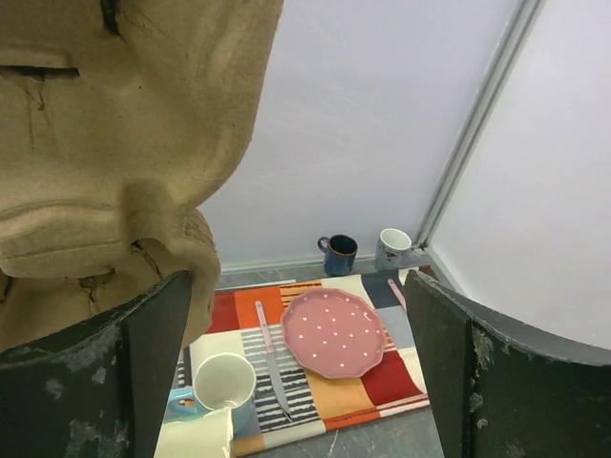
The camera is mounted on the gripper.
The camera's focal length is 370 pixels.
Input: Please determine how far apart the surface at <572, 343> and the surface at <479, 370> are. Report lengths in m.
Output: The surface at <572, 343> and the surface at <479, 370> are 0.021 m apart.
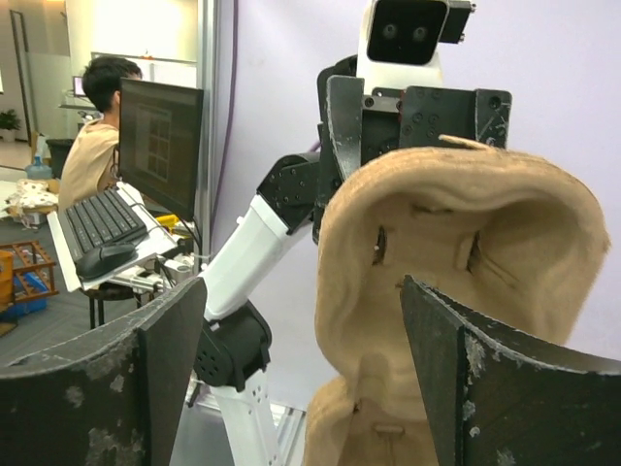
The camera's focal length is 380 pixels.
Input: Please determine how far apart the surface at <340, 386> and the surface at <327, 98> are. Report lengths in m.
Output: The surface at <340, 386> and the surface at <327, 98> are 0.156 m apart.
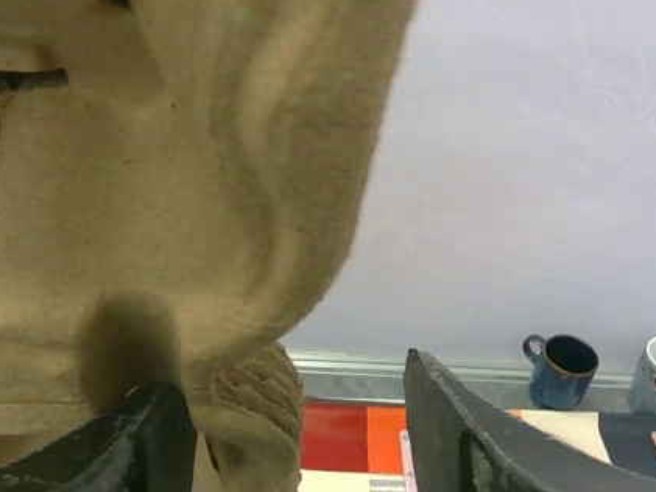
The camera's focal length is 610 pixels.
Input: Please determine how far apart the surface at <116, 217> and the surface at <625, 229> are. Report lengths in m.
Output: The surface at <116, 217> and the surface at <625, 229> are 0.735 m apart.
